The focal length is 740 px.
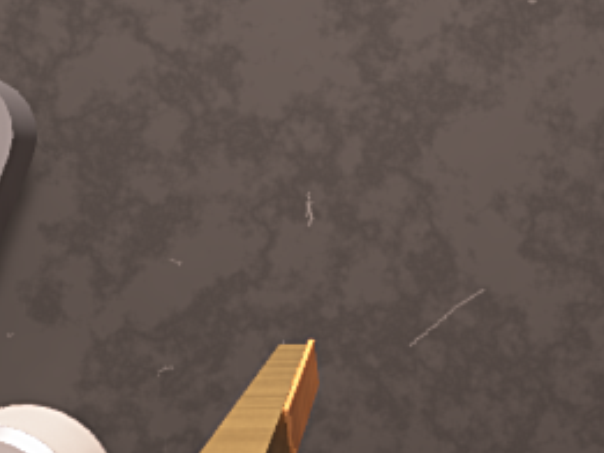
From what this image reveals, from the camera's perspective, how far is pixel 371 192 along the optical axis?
1.092 feet

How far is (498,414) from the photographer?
1.064 feet

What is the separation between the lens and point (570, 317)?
313 millimetres

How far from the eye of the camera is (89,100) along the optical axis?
1.195 feet

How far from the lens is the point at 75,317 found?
0.37 meters

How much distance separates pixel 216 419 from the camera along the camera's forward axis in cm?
35.8

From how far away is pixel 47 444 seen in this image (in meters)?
0.34

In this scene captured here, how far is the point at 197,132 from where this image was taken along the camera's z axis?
0.35 meters

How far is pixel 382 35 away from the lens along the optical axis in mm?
327
